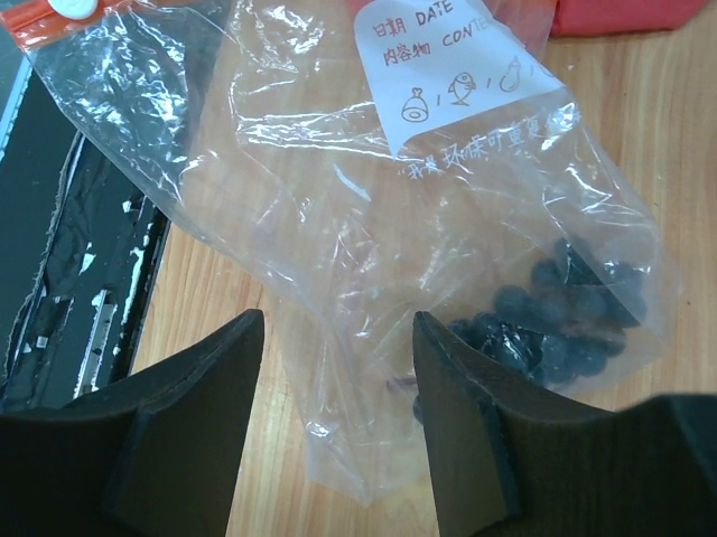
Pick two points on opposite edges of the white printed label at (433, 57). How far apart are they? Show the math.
Actual span ~ 5.3 cm
Opposite edges: (369, 84), (506, 27)
Apparent span = sqrt((506 - 369)**2 + (84 - 27)**2) = 148 px
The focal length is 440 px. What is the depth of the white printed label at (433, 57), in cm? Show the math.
Depth = focal length * actual span / apparent span = 440 * 5.3 / 148 = 15.8 cm
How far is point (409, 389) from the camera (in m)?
0.249
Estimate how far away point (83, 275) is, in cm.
27.9
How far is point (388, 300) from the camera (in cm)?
26.0
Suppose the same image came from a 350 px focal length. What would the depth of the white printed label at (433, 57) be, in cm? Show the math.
Depth = focal length * actual span / apparent span = 350 * 5.3 / 148 = 12.5 cm
